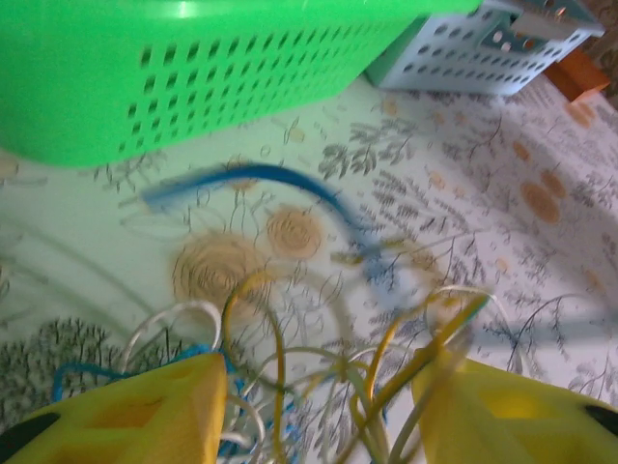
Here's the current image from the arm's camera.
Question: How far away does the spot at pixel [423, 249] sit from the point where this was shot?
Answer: approximately 209 millimeters

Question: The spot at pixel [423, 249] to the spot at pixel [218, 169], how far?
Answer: approximately 117 millimeters

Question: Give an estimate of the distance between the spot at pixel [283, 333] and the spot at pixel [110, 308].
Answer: approximately 64 millimeters

